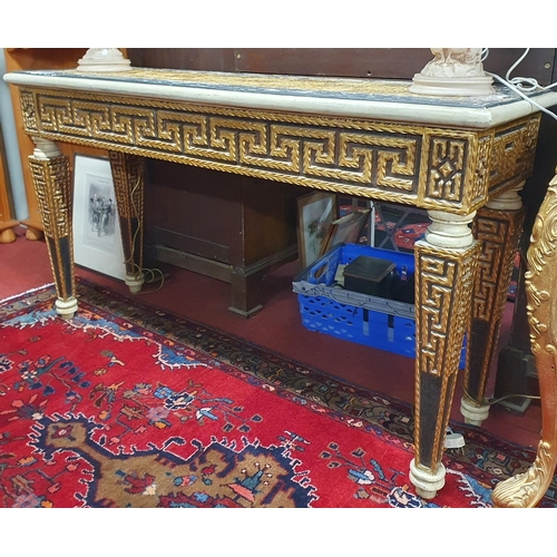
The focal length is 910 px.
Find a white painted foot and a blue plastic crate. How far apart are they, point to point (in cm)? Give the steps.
White painted foot: at (427, 480), depth ≈ 194.4 cm
Blue plastic crate: at (355, 304), depth ≈ 249.4 cm
Gap in the image plane ≈ 37.6 cm
Depth gap = 249.4 − 194.4 = 55.0 cm
Distance = √(gap in the image plane² + depth gap²) = √(37.6² + 55.0²) = 66.6 cm
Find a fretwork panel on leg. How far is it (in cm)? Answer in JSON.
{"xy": [438, 341], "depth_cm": 184.0}
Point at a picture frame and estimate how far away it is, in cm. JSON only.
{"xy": [96, 217], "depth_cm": 313.1}
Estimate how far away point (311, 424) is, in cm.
220.1
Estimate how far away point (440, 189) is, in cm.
172.9
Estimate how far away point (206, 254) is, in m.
2.912
